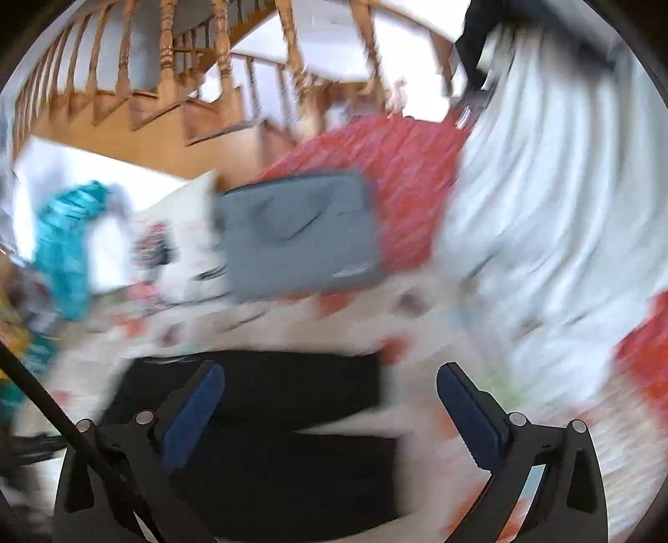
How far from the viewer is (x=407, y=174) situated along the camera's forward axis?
58.7 centimetres

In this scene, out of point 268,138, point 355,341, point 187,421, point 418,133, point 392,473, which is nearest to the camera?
point 187,421

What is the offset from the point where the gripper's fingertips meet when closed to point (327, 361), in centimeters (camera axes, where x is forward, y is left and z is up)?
(27.0, 0.7, -8.2)

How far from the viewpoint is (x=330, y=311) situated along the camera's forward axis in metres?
0.523

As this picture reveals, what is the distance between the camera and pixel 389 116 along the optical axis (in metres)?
0.518

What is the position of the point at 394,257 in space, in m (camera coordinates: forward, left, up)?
(0.703, -0.179, 0.084)

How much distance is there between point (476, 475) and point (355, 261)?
19.25 inches

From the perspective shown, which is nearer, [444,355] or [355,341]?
[444,355]

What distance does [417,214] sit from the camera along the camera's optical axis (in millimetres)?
639

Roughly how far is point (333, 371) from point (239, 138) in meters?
0.720

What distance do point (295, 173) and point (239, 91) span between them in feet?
1.433

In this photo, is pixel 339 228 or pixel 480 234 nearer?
pixel 480 234

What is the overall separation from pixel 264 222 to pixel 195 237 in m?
0.200

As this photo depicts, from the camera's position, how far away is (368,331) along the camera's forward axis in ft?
1.500

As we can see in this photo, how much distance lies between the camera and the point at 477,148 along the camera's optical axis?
45.3 centimetres

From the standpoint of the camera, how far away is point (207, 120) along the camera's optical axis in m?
0.649

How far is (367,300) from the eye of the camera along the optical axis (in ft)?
1.754

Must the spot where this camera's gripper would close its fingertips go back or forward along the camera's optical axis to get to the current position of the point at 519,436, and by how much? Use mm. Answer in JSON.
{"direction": "back", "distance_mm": 77}

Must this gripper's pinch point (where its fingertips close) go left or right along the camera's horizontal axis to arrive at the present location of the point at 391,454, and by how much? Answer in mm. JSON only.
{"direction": "right", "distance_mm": 71}

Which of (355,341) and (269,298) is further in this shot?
(269,298)

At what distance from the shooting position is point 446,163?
22.21 inches

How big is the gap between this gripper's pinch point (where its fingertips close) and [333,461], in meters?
0.212

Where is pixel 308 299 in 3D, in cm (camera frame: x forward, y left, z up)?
(57.4, 5.0, -2.6)

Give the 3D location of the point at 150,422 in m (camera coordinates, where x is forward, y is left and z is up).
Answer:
(0.058, 0.057, -0.042)

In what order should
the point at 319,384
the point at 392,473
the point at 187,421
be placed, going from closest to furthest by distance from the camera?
the point at 187,421 → the point at 392,473 → the point at 319,384

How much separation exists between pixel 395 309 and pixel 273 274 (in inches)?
11.73

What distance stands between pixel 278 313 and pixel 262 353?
13.5 centimetres
